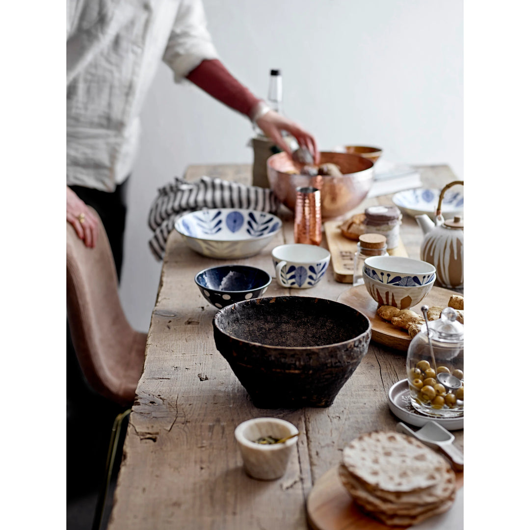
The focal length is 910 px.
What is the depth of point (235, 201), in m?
1.971
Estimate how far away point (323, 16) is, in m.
2.791
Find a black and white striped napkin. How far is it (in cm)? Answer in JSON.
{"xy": [199, 199], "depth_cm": 195.9}
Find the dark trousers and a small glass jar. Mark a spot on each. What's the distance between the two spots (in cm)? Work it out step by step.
Dark trousers: at (79, 393), depth ≈ 248.2 cm
Small glass jar: at (437, 368), depth ≈ 128.2 cm
Difference in the image plane ≈ 77.9 cm
Depth difference = 248.2 - 128.2 = 120.0 cm
Straight-line distance = √(difference in the image plane² + depth difference²) = √(77.9² + 120.0²) = 143.1 cm
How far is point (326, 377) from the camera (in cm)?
125.9
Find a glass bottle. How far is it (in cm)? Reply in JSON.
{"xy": [262, 140], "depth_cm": 211.1}
